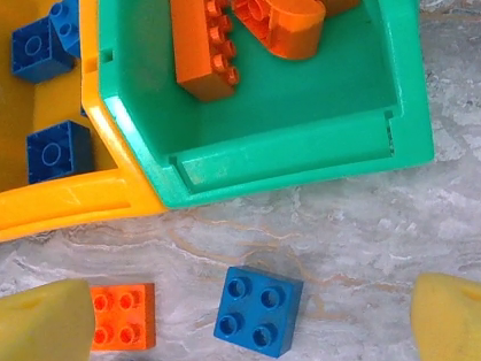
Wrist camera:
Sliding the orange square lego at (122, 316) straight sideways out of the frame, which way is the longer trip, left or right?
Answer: right
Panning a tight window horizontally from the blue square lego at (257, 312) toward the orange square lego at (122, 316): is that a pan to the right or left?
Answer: left
